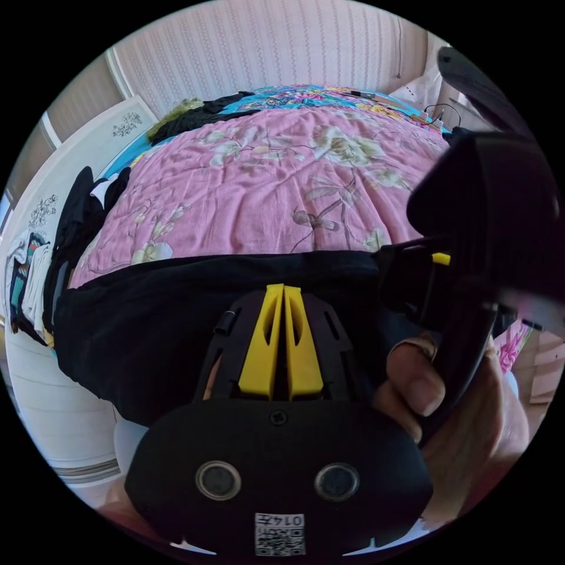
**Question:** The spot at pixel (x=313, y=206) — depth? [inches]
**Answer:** about 9.3in

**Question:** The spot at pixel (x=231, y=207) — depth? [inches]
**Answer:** about 9.7in

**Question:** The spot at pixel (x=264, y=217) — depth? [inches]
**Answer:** about 9.1in

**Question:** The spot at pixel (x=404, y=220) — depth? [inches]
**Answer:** about 8.2in

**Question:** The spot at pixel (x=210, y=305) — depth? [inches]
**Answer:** about 6.8in

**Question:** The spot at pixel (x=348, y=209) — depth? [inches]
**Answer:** about 8.9in

